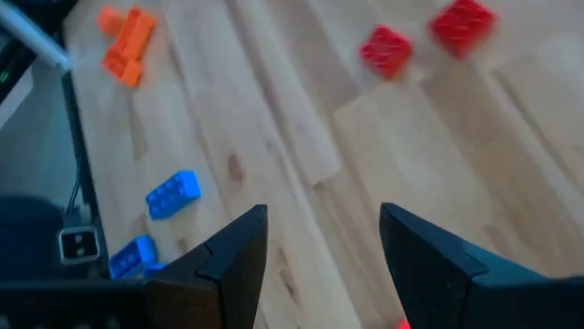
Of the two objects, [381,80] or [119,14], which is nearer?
[381,80]

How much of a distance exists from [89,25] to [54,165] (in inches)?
9.55

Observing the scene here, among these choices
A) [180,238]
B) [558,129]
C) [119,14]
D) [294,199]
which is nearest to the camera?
[558,129]

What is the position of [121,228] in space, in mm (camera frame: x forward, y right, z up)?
(412, -230, -86)

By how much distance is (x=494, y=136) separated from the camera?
21.2 centimetres

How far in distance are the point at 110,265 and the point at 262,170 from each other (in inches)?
9.71

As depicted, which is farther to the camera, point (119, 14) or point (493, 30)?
point (119, 14)

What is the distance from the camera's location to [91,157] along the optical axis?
0.466m

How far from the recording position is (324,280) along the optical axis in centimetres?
26.4

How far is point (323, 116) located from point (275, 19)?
0.403 ft

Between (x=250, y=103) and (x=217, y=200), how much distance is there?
110 millimetres

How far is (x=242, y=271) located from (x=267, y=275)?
0.762 feet

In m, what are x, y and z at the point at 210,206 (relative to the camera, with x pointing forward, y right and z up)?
(0.336, -0.089, -0.046)

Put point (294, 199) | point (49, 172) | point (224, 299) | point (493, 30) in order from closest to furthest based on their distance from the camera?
point (224, 299)
point (493, 30)
point (294, 199)
point (49, 172)

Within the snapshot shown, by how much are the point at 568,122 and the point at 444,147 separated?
0.074 m

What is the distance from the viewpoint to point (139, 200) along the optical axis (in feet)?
1.305

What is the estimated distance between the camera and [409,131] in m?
0.241

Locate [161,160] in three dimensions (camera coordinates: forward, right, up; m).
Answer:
(0.383, -0.163, 0.005)

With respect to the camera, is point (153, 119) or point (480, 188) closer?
point (480, 188)

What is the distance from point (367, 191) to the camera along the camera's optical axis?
252 mm

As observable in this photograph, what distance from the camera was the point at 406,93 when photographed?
244 millimetres

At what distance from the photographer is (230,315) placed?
67 millimetres

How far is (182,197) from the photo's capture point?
1.103ft
